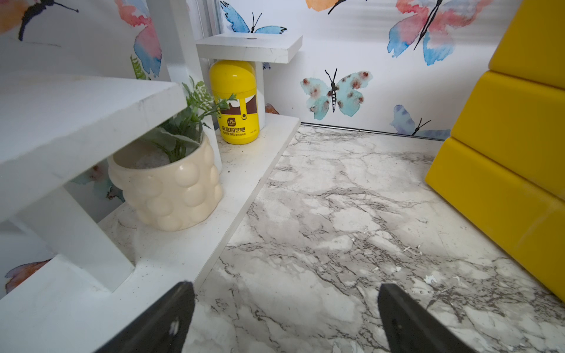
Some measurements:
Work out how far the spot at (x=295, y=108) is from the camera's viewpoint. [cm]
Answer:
About 50 cm.
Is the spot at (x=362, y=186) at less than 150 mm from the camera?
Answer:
No.
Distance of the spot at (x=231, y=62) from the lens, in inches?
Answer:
About 12 in.
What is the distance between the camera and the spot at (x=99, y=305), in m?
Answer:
About 0.17 m.
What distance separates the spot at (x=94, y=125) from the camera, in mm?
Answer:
About 101 mm.
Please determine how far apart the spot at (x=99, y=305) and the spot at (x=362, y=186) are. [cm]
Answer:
About 33 cm.
